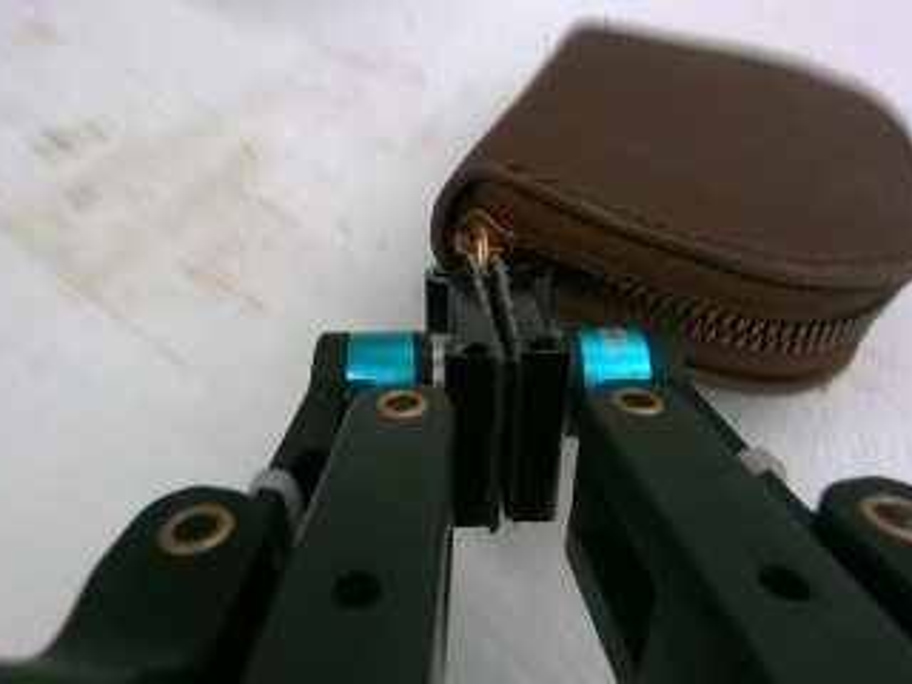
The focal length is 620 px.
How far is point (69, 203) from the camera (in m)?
0.181
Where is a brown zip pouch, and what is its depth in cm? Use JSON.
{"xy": [688, 175], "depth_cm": 12.7}
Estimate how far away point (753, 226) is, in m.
0.118
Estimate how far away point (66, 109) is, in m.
0.208
